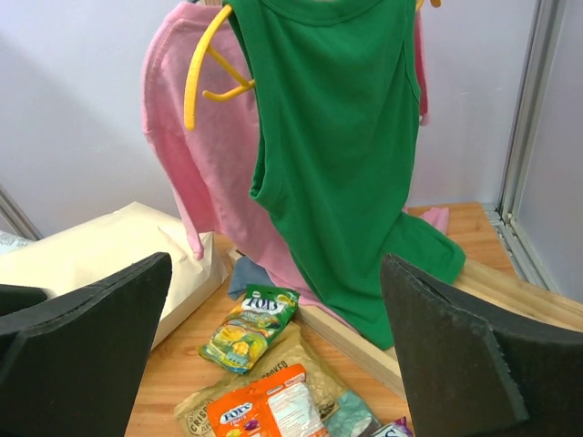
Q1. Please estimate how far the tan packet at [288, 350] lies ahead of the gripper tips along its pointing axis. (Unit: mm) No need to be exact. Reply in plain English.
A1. About 101 mm.

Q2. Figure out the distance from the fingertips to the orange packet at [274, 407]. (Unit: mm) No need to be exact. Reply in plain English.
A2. 358 mm from the fingertips.

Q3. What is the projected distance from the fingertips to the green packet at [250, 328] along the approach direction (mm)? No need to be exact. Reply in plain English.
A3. Close to 140 mm.

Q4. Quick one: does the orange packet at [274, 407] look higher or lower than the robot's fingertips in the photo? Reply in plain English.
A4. In the photo, the orange packet at [274, 407] appears lower than the robot's fingertips.

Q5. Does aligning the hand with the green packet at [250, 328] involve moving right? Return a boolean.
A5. False

